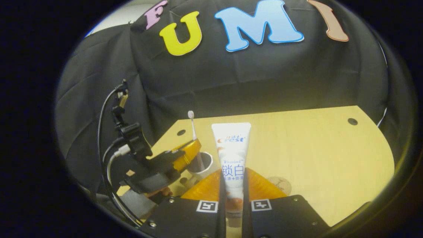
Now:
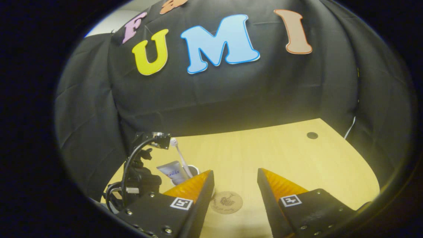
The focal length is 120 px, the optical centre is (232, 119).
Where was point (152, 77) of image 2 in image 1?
[184, 57]
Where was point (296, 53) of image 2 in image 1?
[336, 39]
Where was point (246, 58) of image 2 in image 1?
[290, 38]
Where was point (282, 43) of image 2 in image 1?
[322, 28]
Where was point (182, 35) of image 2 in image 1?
[215, 16]
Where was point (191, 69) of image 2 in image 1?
[230, 47]
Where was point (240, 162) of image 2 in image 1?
[287, 144]
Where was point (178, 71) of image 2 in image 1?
[214, 50]
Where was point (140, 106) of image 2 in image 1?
[172, 87]
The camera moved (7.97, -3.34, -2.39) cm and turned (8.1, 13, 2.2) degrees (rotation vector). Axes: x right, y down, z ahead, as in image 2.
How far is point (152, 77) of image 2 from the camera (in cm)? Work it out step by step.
In image 1: (184, 57)
Lens distortion: too large to triangulate
Depth ≈ 62.2 cm
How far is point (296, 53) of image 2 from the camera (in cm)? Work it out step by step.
In image 1: (336, 39)
Lens distortion: too large to triangulate
Depth ≈ 45.4 cm
